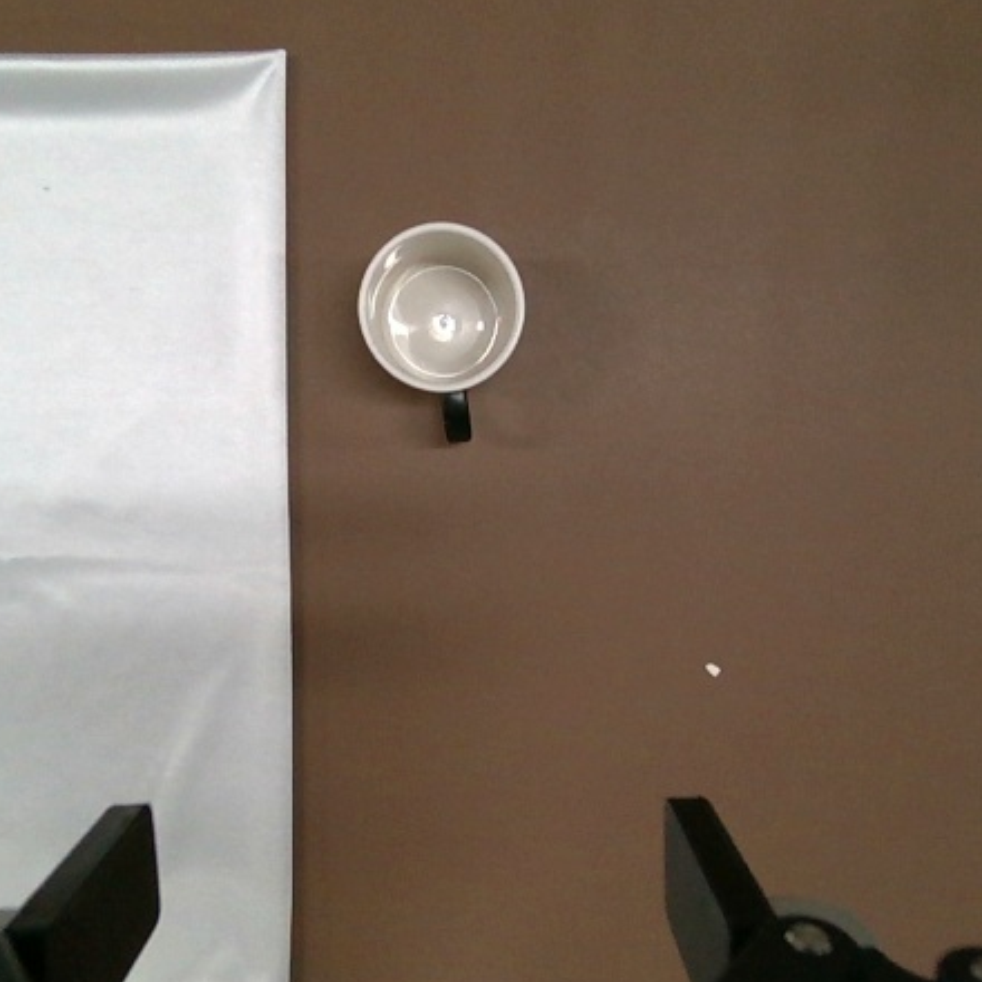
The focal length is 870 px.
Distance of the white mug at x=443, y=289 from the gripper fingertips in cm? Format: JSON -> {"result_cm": 44.8}
